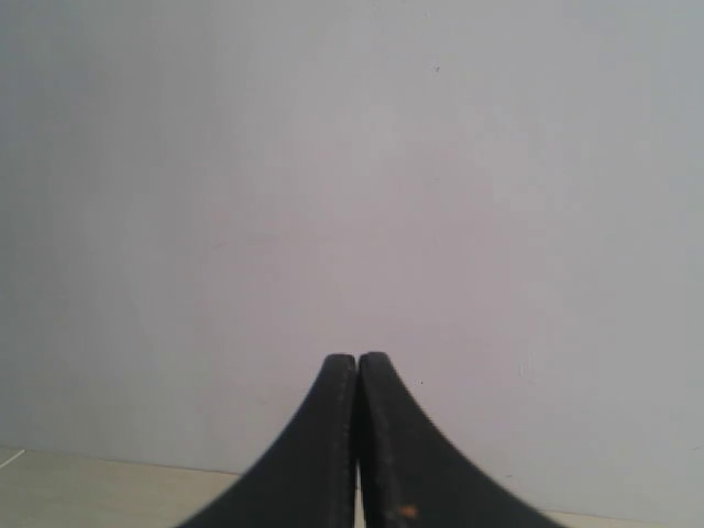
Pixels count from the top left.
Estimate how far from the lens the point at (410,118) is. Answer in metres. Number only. 0.574
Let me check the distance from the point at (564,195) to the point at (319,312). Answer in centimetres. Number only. 32.1
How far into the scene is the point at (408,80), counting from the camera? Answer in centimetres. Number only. 56.3
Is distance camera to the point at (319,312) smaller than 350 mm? no
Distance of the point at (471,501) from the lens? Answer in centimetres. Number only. 6.5
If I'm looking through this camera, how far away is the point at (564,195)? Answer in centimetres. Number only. 54.5
